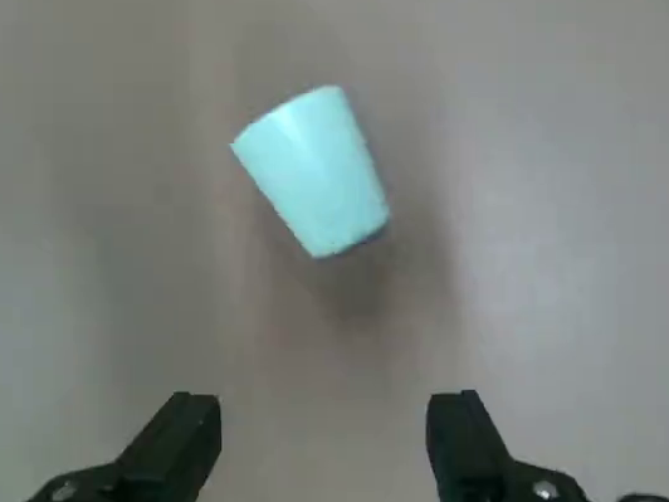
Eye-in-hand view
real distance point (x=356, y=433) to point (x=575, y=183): 22 centimeters.
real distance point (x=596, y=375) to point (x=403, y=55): 24 centimeters.
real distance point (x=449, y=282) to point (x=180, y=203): 20 centimeters.
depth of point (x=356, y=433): 34 centimeters.
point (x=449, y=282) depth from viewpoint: 32 centimeters.
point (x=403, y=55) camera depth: 31 centimeters.
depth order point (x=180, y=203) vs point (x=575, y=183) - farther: Point (x=180, y=203).
